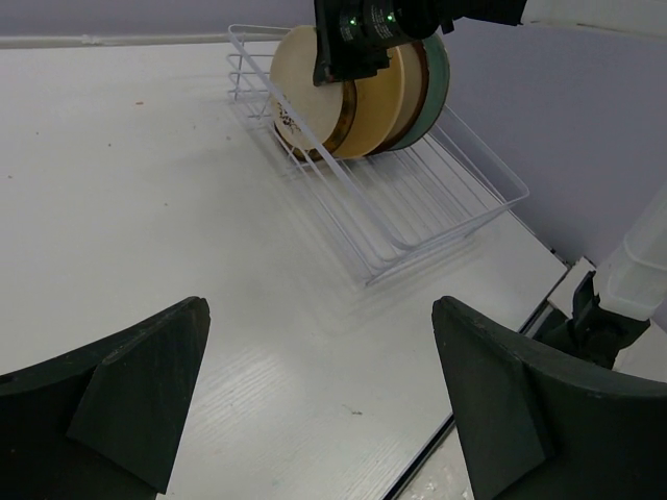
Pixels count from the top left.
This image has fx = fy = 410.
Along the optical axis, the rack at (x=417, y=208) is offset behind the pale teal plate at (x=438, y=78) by 9.5 centimetres.
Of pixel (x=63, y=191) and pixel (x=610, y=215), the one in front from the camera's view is pixel (x=63, y=191).
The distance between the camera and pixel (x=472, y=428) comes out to 10.9 centimetres.
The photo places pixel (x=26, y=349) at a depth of 33.6 centimetres.
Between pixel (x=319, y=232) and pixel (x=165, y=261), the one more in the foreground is pixel (x=165, y=261).
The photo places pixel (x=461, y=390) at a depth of 11.9 centimetres.
